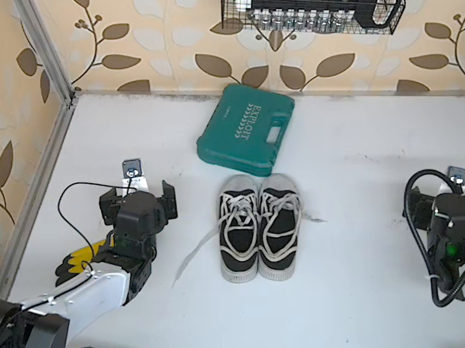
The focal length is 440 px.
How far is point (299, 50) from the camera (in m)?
1.15
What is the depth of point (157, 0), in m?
1.04
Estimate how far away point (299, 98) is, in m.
1.23
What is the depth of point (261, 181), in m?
1.03
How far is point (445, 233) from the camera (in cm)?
72.6
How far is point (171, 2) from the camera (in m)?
1.04
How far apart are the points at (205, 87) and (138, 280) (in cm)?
66.4
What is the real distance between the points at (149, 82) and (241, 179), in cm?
43.8
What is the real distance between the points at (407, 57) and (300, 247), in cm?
59.9
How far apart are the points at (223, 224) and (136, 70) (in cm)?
53.7
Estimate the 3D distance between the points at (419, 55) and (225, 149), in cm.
58.2
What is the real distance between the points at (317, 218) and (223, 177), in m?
0.25
